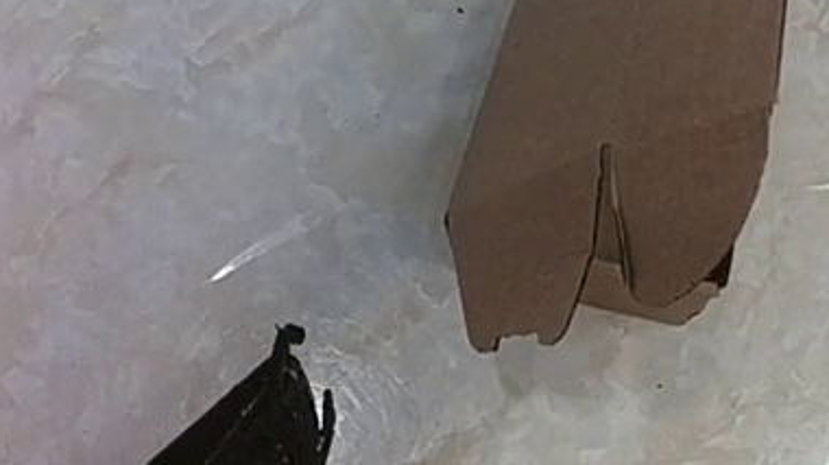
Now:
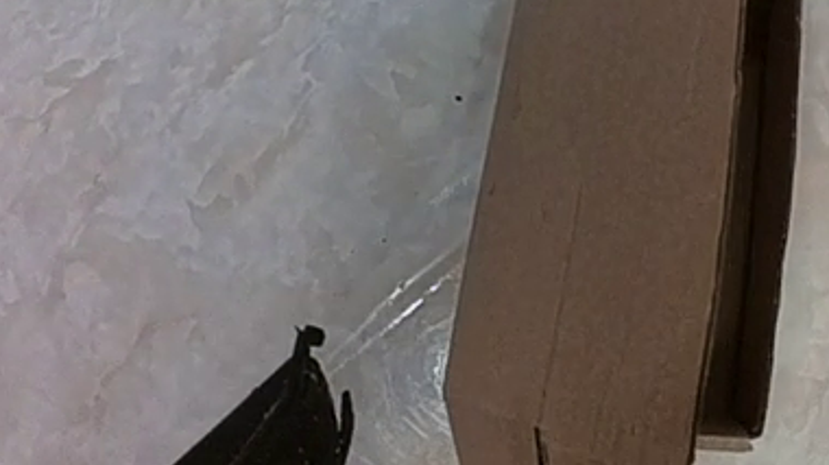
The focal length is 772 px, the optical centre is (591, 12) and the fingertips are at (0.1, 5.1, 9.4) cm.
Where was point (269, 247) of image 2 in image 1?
[262, 109]
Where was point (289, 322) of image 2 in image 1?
[271, 180]
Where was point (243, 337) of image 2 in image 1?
[221, 186]
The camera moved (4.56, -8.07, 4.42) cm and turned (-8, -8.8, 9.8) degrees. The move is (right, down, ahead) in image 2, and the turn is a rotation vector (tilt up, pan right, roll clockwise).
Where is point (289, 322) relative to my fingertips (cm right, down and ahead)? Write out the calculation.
Match in image 1: (271, 180)
Lens distortion: too large to triangulate
Depth ≈ 27.4 cm
Right of the camera ≈ -12.0 cm
Down from the camera ≈ 12.3 cm
Offset = (right, down, depth) - fingertips = (-12.0, 12.3, 27.4) - (0.1, 5.1, 9.4) = (-12.1, 7.2, 18.0) cm
Between the fingers? no
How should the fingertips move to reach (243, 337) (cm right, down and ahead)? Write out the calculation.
Match in image 1: (221, 186)
Lens distortion: too large to triangulate
Depth ≈ 27.2 cm
Right of the camera ≈ -14.1 cm
Down from the camera ≈ 13.2 cm
Offset = (right, down, depth) - fingertips = (-14.1, 13.2, 27.2) - (0.1, 5.1, 9.4) = (-14.2, 8.1, 17.8) cm
Between the fingers? no
